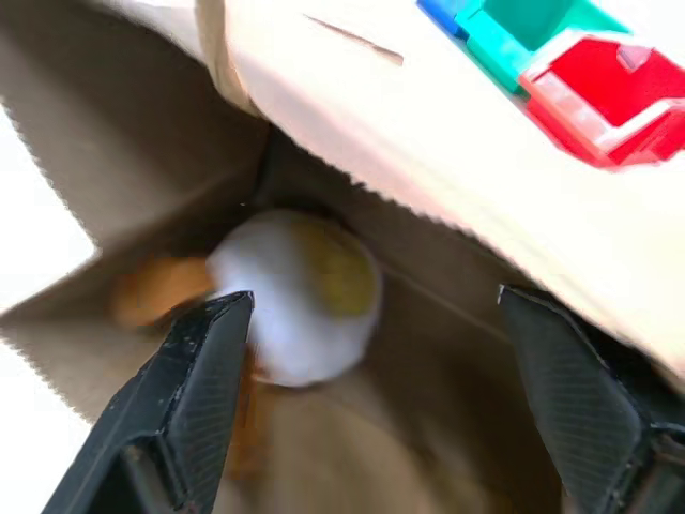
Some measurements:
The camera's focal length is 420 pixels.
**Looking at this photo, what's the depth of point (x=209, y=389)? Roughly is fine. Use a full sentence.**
Measured from the camera, point (x=209, y=389) is 7 centimeters away.

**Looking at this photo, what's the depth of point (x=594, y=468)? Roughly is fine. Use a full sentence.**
Measured from the camera, point (x=594, y=468) is 6 centimeters away.

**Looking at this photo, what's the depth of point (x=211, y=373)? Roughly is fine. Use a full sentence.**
Measured from the camera, point (x=211, y=373) is 7 centimeters away.

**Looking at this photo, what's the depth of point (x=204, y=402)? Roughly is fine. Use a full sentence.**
Measured from the camera, point (x=204, y=402) is 7 centimeters away.

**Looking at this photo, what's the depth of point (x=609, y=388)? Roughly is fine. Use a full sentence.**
Measured from the camera, point (x=609, y=388) is 6 centimeters away.

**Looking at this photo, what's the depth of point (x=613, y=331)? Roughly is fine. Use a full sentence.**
Measured from the camera, point (x=613, y=331) is 6 centimeters away.

